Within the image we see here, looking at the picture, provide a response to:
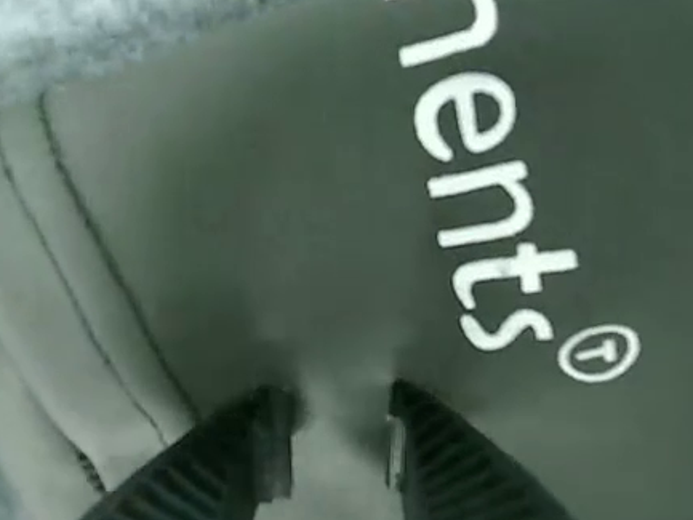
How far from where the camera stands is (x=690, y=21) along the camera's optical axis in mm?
99

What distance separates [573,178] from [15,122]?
80 mm

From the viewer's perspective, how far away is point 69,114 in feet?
0.332

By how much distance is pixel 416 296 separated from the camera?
0.363 ft

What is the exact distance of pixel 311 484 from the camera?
0.121m

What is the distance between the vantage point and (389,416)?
0.377 feet

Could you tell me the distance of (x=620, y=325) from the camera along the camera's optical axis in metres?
0.112

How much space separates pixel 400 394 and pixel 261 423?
22mm

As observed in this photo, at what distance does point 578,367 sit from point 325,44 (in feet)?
0.206

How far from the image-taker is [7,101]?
0.110 meters

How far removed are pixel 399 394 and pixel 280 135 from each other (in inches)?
1.73

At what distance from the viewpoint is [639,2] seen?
3.85 inches

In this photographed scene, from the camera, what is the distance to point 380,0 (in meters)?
0.097

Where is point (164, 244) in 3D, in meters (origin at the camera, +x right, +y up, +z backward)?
(-0.027, 0.002, -0.107)

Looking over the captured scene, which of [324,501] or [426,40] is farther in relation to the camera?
[324,501]

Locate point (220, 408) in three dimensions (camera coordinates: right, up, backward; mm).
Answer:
(-21, -24, -117)

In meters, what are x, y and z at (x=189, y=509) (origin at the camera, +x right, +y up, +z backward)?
(-0.021, -0.033, -0.095)

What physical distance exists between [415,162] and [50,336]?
6.1 centimetres
